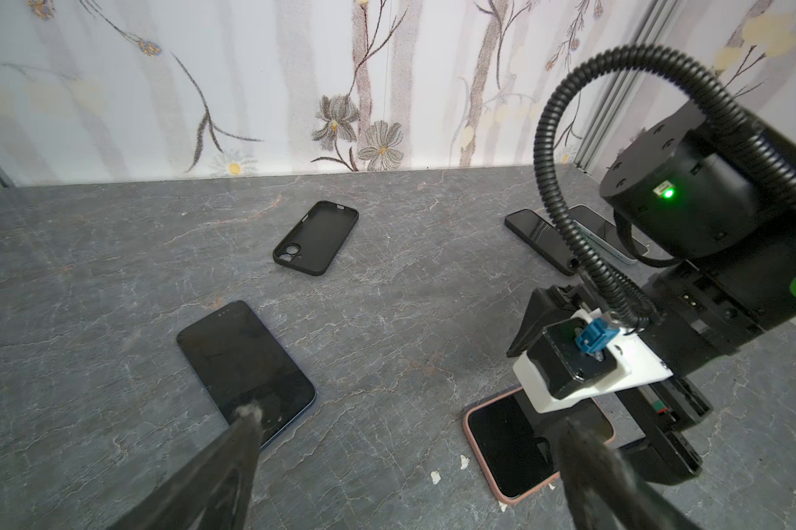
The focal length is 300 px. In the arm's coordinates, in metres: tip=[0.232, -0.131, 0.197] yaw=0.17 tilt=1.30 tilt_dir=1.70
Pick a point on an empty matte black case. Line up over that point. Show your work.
Empty matte black case: at (315, 239)
Going straight down, the gripper lands: below the picture
Error right in the picture ≈ -0.103 m
Error up in the picture ≈ 0.309 m
Picture right, in the arm's axes = (cos(yaw), sin(yaw)) = (cos(0.17), sin(0.17)) = (0.986, 0.169)
Picture up, in the arm's axes = (-sin(yaw), cos(yaw)) = (-0.169, 0.986)
Move = error right × picture right + error up × picture up = -0.103 × (0.986, 0.169) + 0.309 × (-0.169, 0.986) = (-0.154, 0.287) m
Goal = tip + move = (0.232, -0.131) + (-0.154, 0.287) = (0.078, 0.156) m
Length of the move = √((-0.154)² + 0.287²) = 0.326 m
Lined up before moving (within 0.02 m)? 0.326 ≥ 0.02, so no
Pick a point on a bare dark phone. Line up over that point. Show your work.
Bare dark phone: at (245, 367)
Going straight down, the gripper lands: below the picture
Error right in the picture ≈ -0.128 m
Error up in the picture ≈ 0.113 m
Picture right, in the arm's axes = (cos(yaw), sin(yaw)) = (cos(0.17), sin(0.17)) = (0.986, 0.169)
Picture up, in the arm's axes = (-sin(yaw), cos(yaw)) = (-0.169, 0.986)
Move = error right × picture right + error up × picture up = -0.128 × (0.986, 0.169) + 0.113 × (-0.169, 0.986) = (-0.145, 0.090) m
Goal = tip + move = (0.232, -0.131) + (-0.145, 0.090) = (0.087, -0.041) m
Length of the move = √((-0.145)² + 0.090²) = 0.171 m
Lined up before moving (within 0.02 m)? 0.171 ≥ 0.02, so no
